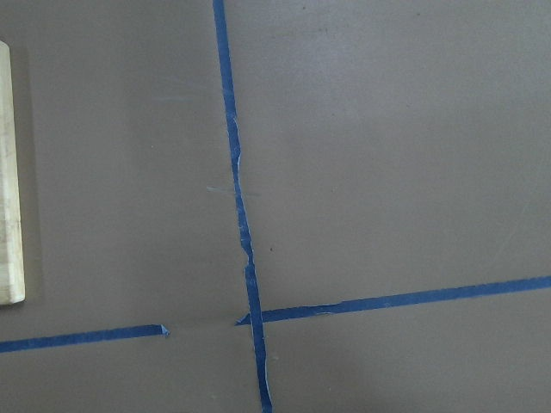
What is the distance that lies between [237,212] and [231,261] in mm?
45

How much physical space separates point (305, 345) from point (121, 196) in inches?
8.34

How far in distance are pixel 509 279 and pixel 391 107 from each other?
0.582 ft

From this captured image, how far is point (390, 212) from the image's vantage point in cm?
34.6

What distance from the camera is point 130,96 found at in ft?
1.199

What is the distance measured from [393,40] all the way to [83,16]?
28.6 cm

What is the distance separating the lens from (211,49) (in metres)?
0.361

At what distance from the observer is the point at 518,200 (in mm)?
339

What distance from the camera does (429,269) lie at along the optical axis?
0.342m

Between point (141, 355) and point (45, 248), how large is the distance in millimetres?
133

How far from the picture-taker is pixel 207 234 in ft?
1.169

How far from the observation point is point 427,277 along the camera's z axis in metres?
0.342

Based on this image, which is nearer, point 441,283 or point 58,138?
point 441,283

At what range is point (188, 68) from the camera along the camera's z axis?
1.189 ft

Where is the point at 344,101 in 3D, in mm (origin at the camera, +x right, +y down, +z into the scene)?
(60, -91, 351)

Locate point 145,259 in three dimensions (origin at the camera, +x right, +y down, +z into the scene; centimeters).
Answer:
(-11.8, 4.9, 36.0)

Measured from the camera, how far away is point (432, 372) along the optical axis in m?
0.339

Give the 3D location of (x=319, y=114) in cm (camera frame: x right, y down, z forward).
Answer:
(3.8, -8.1, 35.2)

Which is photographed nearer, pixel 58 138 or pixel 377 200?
pixel 377 200

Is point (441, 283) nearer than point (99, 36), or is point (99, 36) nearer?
point (441, 283)

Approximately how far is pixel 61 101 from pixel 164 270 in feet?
0.606
